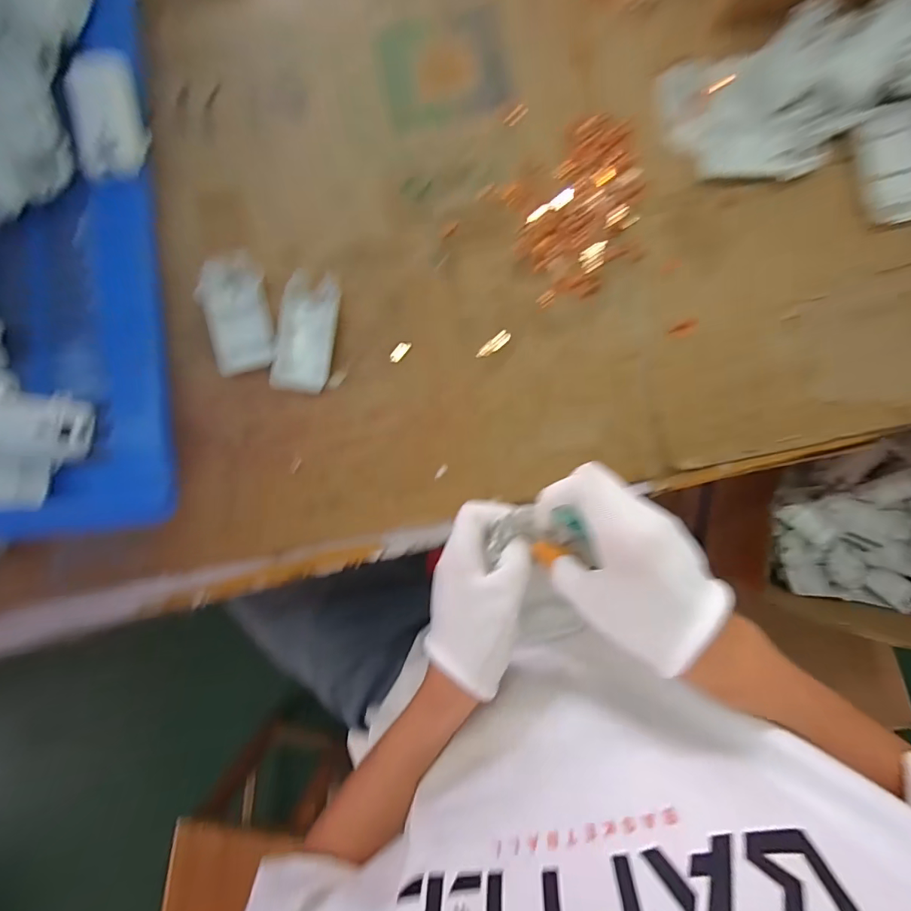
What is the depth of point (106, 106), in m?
0.360
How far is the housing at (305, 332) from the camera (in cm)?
39.5
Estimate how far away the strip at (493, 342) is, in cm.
39.5
